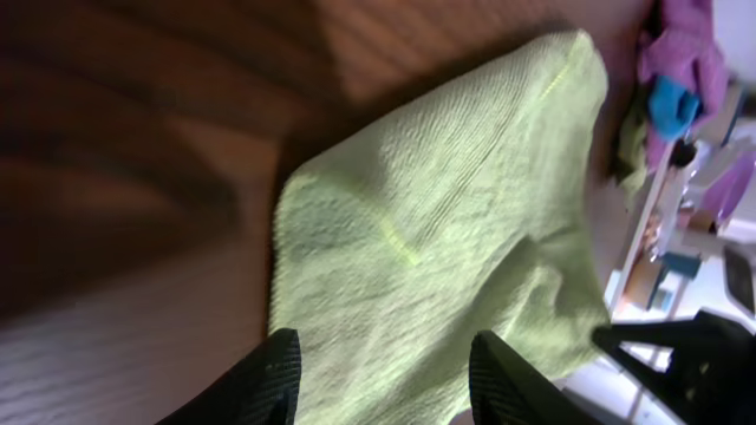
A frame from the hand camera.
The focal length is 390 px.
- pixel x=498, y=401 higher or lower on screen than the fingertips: Lower.
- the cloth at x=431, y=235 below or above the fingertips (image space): Above.
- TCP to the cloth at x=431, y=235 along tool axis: 66 mm.
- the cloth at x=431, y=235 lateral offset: 21 mm right.
